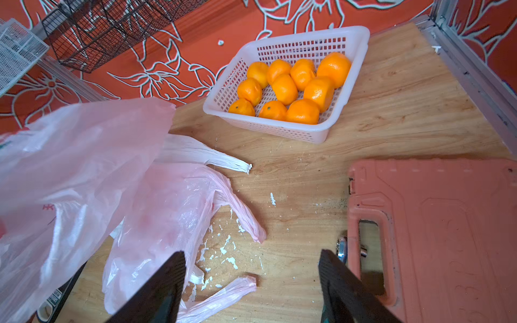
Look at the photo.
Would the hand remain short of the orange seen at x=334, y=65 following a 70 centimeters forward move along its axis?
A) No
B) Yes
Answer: A) No
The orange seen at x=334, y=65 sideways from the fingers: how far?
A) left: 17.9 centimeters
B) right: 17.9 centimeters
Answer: B) right: 17.9 centimeters
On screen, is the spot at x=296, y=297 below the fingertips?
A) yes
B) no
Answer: A) yes
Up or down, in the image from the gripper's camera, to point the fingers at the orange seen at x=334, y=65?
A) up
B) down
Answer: A) up
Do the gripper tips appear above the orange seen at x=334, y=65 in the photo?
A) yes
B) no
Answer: B) no
